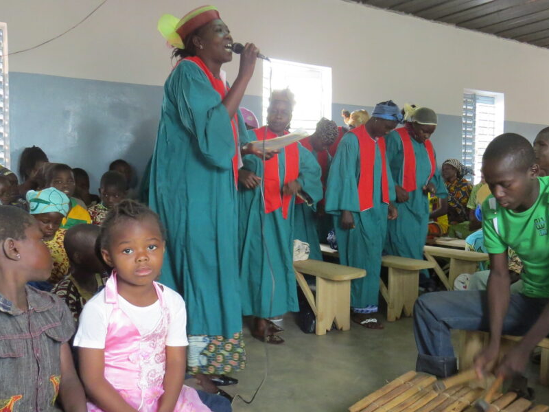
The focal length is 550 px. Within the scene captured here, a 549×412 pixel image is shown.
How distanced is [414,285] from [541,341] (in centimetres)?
201

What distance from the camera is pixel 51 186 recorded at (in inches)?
153

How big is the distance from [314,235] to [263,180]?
117 cm

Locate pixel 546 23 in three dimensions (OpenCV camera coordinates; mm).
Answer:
(3771, -2528, 7378)

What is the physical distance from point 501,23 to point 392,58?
5.94ft

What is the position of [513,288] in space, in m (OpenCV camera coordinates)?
(1.21, 0.41, 2.70)

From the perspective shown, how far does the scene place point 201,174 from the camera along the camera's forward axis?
8.38ft

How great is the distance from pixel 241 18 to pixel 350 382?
4090mm

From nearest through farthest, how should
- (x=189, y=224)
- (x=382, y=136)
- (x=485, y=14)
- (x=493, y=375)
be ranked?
(x=493, y=375)
(x=189, y=224)
(x=382, y=136)
(x=485, y=14)

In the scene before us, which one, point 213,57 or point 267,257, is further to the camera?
point 267,257

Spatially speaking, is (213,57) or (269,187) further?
(269,187)

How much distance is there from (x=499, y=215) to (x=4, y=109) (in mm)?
4281

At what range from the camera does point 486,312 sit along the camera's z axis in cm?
229

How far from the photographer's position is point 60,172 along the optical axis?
388 cm

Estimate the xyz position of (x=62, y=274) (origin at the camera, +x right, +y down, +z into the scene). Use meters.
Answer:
(-1.06, 0.34, 2.82)

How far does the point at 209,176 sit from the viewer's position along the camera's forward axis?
256 centimetres

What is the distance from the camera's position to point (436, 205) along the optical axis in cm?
612

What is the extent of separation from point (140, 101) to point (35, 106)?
0.91 metres

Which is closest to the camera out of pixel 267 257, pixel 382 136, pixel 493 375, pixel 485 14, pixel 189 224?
pixel 493 375

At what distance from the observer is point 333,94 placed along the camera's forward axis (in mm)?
6456

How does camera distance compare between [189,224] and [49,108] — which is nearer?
[189,224]

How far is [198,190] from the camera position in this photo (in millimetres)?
2548

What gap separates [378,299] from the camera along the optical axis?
14.7ft
